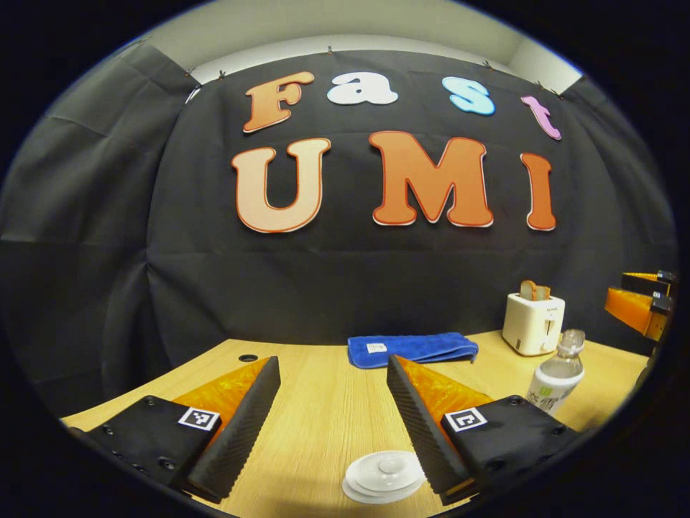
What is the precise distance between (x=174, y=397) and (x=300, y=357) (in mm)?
376

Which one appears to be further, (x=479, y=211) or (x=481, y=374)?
(x=479, y=211)

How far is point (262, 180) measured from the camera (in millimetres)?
651

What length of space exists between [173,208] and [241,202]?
0.824ft

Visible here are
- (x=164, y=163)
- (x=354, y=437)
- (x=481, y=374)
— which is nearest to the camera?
(x=354, y=437)

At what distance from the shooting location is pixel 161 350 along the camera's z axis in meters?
0.57

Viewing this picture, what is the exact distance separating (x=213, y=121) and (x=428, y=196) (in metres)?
0.83

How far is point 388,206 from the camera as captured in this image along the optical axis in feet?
2.07

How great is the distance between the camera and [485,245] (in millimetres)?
614

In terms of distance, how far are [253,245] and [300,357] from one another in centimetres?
40.3

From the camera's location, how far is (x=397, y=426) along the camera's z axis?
0.27 meters

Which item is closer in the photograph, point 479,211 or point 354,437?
point 354,437

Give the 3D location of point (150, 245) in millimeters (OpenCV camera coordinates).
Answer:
(-638, -56, 558)

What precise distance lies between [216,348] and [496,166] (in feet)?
3.66

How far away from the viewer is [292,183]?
0.65m

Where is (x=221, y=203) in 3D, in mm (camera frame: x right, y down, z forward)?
(-395, -205, 648)

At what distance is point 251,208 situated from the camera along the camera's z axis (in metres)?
0.65

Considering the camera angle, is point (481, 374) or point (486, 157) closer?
point (481, 374)

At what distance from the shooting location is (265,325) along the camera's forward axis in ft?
2.21

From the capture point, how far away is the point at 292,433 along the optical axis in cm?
25.7

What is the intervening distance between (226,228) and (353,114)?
603 mm

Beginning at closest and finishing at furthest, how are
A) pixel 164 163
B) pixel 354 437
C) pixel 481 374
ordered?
pixel 354 437, pixel 481 374, pixel 164 163

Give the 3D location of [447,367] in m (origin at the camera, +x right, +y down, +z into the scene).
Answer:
(0.265, 0.308, 0.483)
